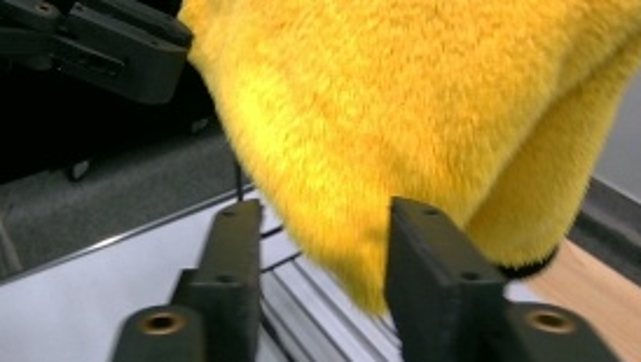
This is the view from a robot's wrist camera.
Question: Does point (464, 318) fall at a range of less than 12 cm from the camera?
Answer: yes

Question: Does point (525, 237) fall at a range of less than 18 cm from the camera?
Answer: yes

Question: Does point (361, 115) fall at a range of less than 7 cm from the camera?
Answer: no

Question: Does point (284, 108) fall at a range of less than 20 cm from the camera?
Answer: yes

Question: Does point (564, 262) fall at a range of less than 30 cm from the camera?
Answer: no

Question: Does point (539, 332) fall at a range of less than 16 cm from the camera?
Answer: yes

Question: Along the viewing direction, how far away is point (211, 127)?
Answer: 179.0 cm

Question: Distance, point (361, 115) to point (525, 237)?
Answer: 5.6 cm

